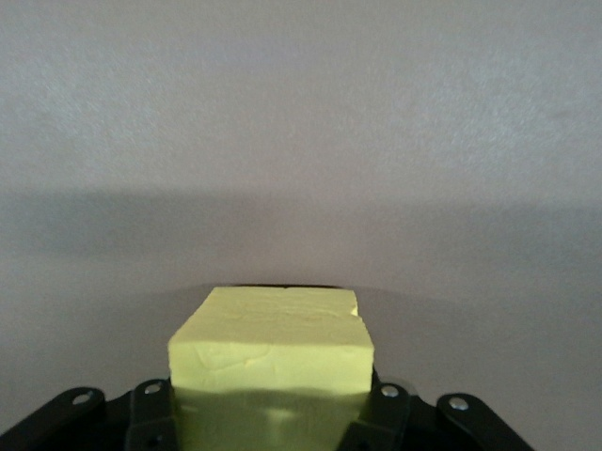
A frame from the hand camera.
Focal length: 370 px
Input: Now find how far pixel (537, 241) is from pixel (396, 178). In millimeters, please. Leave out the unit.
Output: 73
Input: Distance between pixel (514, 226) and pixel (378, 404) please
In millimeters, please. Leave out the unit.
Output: 110
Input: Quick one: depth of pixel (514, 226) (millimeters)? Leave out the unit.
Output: 167
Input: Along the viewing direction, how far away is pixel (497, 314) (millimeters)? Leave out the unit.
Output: 173
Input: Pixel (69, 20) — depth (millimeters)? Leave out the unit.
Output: 157
